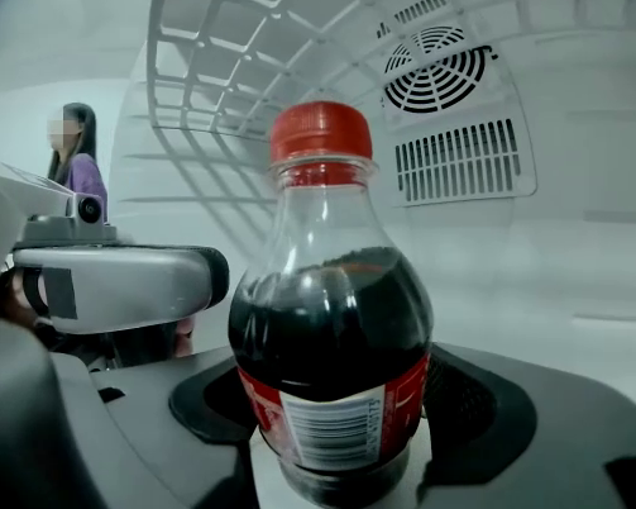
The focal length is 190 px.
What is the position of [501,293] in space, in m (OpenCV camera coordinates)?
(0.118, 0.027, 0.091)

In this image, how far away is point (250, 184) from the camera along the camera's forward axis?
19.9cm

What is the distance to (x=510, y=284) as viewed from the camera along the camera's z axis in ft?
0.281

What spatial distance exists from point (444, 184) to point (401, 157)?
41 mm

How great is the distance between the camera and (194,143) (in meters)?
0.160

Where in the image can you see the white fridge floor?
(593, 277)

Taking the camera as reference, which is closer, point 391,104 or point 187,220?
point 391,104

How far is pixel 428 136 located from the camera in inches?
4.29

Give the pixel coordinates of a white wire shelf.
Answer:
(253, 37)

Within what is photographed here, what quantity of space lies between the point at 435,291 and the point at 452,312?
0.066ft

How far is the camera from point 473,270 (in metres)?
0.104

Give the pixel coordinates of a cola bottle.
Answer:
(329, 353)

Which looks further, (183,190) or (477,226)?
(183,190)

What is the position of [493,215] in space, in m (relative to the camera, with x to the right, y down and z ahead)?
(0.108, -0.023, 0.088)

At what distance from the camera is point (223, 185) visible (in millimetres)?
183

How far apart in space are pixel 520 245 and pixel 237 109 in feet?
0.804

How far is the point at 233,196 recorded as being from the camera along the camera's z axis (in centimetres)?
19.0

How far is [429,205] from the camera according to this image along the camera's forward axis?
121 millimetres

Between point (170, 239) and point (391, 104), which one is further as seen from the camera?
point (170, 239)

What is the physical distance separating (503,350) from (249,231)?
25.1 cm

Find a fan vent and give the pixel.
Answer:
(436,75)
